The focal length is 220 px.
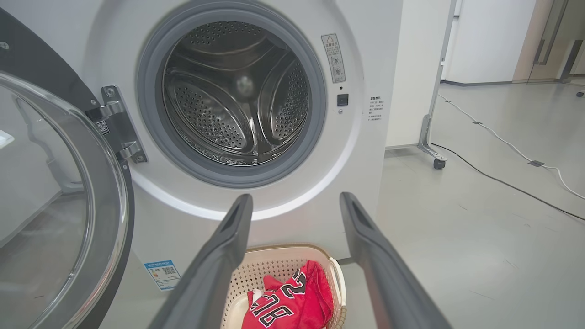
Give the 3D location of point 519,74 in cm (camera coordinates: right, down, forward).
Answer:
(288.3, -132.8, 265.1)

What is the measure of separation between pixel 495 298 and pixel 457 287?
82 millimetres

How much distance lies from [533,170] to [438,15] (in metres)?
0.844

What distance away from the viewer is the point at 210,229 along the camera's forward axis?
1.537 feet

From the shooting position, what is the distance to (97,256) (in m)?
0.251

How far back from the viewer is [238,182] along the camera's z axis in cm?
44.7

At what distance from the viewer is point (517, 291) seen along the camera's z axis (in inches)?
20.43

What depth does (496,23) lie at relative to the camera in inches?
92.66

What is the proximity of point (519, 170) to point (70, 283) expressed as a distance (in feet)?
5.036

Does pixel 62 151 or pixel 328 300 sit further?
pixel 328 300

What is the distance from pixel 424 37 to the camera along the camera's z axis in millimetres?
875

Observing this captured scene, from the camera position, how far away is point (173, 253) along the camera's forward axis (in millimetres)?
487

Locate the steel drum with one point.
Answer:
(237,92)

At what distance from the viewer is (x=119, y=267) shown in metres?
0.250

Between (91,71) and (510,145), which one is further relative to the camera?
(510,145)

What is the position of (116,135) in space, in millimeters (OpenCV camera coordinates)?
(-268, -67, 333)

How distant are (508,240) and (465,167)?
490 mm
